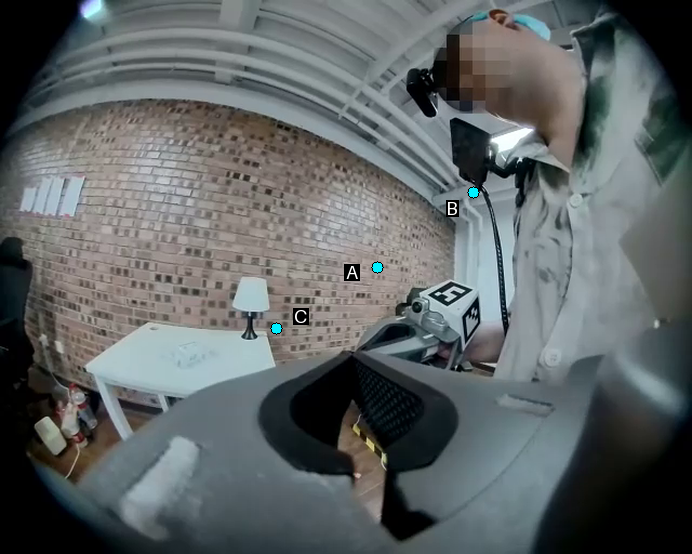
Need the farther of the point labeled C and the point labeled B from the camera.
the point labeled B
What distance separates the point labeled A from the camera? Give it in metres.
approximately 1.52 meters
